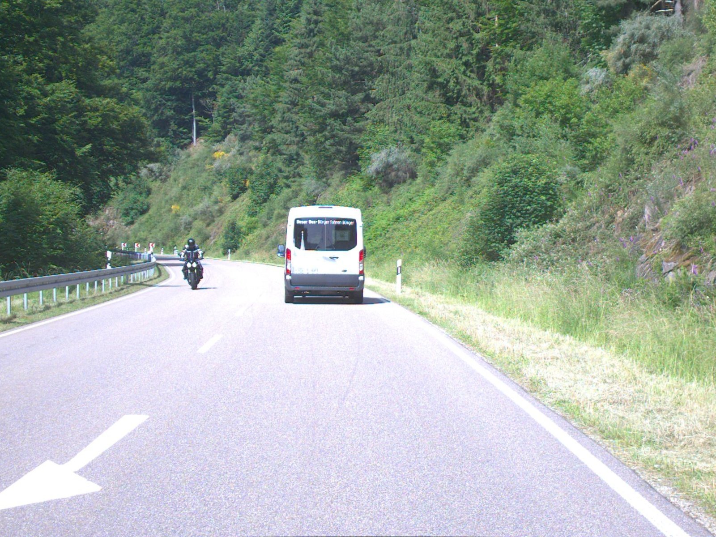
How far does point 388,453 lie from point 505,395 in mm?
4342

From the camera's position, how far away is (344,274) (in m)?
37.5

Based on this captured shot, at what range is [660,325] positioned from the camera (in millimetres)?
22053

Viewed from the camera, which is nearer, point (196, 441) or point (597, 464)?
point (597, 464)

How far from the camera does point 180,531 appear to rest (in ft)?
26.7

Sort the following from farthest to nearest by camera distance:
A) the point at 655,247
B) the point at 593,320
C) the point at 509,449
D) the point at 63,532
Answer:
the point at 655,247 → the point at 593,320 → the point at 509,449 → the point at 63,532

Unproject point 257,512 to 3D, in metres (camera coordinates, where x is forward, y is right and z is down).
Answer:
(8.68, -0.57, 1.37)

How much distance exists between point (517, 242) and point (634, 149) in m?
5.70

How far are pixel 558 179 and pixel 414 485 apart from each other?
140 ft

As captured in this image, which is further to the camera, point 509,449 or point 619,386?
point 619,386

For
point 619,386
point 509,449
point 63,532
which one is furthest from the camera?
point 619,386

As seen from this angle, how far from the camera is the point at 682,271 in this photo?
3141cm

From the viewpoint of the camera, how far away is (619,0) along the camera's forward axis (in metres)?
72.0

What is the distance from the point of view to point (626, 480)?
10026 mm

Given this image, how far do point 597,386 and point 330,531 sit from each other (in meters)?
8.09

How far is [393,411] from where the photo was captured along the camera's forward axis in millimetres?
13917

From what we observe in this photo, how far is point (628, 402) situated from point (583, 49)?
209ft

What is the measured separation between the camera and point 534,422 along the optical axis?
13173 millimetres

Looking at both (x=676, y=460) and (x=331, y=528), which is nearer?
(x=331, y=528)

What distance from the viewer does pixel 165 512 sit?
28.4 feet

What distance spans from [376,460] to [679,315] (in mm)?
12656

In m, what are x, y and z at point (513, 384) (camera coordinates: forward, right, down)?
(16.67, 1.69, 1.25)

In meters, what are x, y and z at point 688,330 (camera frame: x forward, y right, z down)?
(20.49, 4.42, 0.82)
